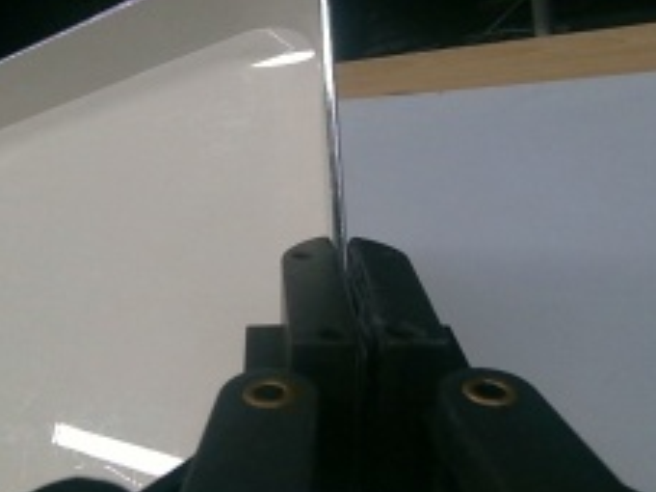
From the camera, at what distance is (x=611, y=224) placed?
272 millimetres

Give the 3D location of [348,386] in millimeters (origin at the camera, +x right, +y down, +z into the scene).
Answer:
(2, 17, 78)

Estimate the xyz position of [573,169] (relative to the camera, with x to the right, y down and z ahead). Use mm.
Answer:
(115, -36, 306)

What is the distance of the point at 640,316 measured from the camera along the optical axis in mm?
233

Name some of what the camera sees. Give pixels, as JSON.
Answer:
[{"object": "plate", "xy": [65, 325]}]

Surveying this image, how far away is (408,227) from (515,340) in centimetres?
9.0

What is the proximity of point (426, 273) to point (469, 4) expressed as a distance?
1.726 metres

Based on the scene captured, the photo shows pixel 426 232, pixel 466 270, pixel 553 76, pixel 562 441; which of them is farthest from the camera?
pixel 553 76

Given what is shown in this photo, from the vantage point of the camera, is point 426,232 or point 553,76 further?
point 553,76

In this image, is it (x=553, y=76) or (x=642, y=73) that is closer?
(x=642, y=73)

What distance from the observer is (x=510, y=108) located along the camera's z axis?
1.187 ft

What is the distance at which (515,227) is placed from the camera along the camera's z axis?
0.945ft

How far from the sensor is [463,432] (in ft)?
0.213

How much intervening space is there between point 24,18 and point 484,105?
1283 mm

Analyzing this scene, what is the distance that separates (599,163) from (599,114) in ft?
0.137

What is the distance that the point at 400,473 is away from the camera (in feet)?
0.262

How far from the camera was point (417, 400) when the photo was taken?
0.079 metres

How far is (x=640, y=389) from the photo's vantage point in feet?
0.696
